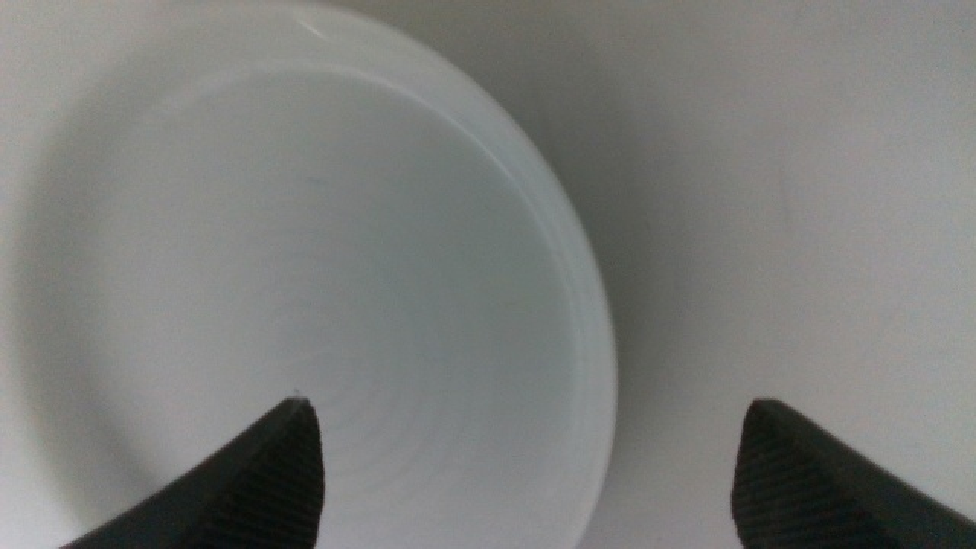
[INFO] the white bowl near [307, 260] distance along gripper axis: 8.5 cm
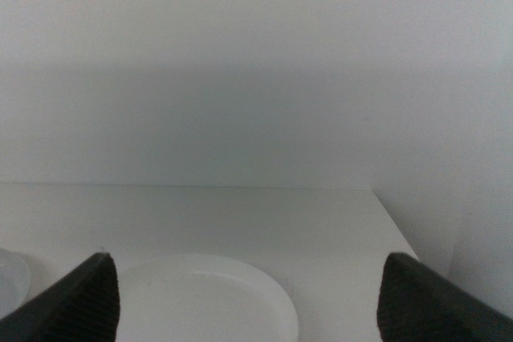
[INFO] the white bowl near [207, 299] distance along gripper axis: 25.0 cm
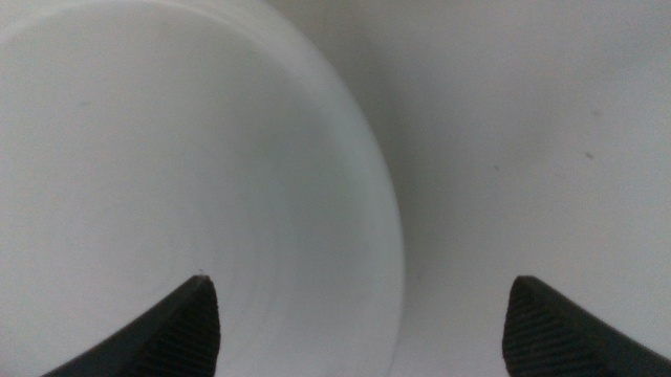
[INFO] the white bowl near [179, 179] distance along gripper axis: 5.5 cm
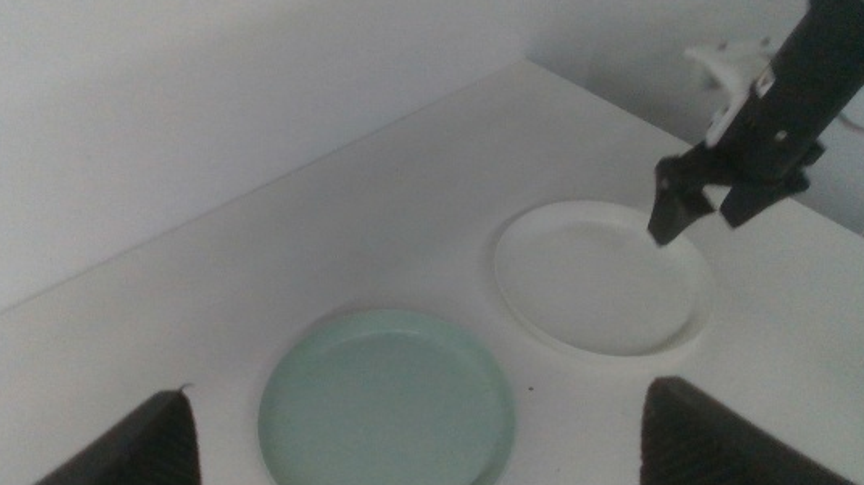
[INFO] the mint green bowl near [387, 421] distance along gripper axis: 35.8 cm
